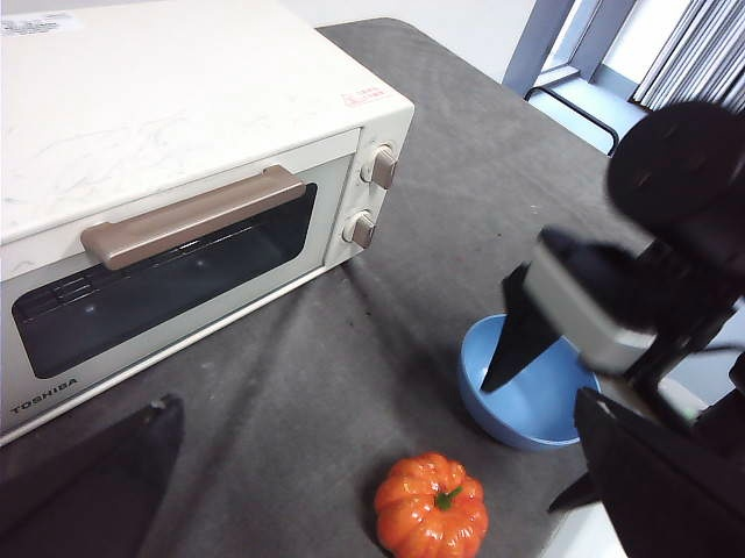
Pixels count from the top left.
- how far do my fingers have to go to hit the steamer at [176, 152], each way
- Using the gripper's own axes, the move from the fingertips to the steamer is 12.6 centimetres left, 3.0 centimetres up and 22.4 centimetres forward.
